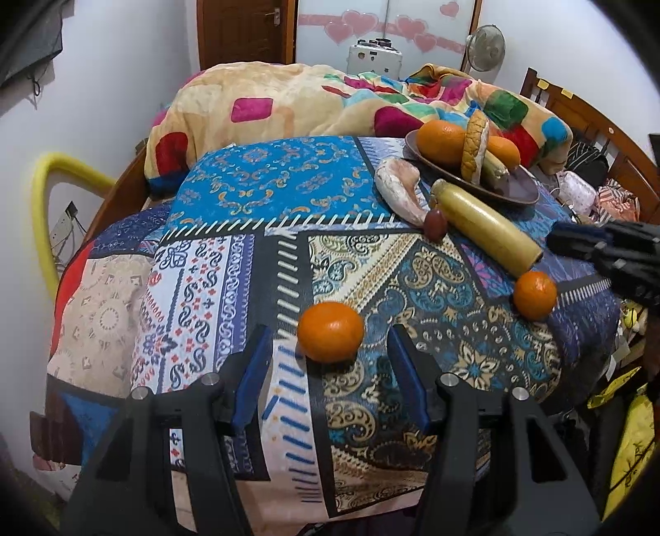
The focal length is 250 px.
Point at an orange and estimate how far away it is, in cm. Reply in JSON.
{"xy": [330, 332], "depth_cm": 11.5}
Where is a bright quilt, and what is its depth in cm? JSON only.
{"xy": [288, 103], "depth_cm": 47.0}
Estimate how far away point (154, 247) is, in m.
0.314
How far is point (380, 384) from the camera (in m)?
0.121
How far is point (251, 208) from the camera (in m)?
0.211
